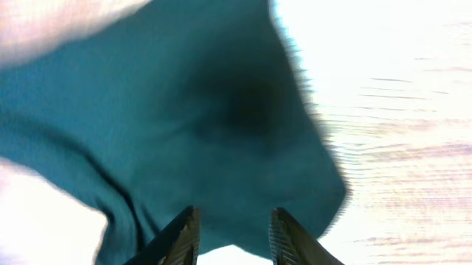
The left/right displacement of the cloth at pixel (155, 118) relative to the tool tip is 6.6 cm left.
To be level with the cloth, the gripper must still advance 11.2 cm.
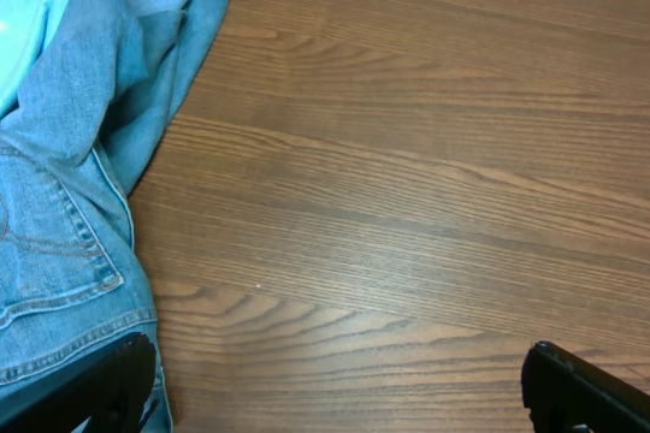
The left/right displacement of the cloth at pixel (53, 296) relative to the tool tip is 21.1 cm left.
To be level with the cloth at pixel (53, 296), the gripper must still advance 15.8 cm.
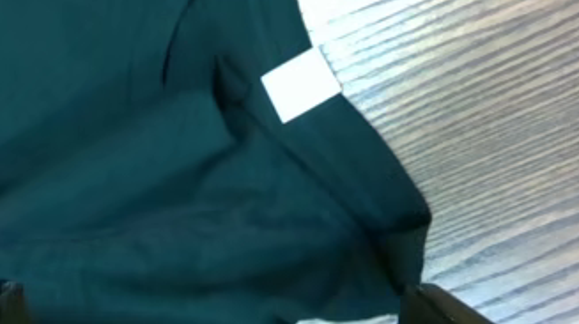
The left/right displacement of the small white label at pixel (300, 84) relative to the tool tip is 4.5 cm right.
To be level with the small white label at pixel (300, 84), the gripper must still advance 20.8 cm.
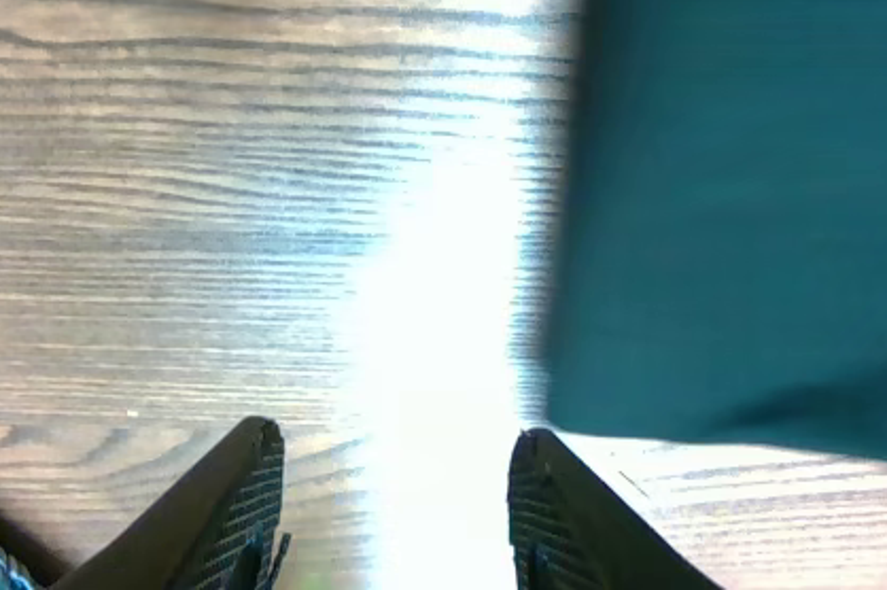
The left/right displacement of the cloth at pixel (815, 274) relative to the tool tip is 13.0 cm right.
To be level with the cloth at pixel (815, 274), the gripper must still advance 11.4 cm.
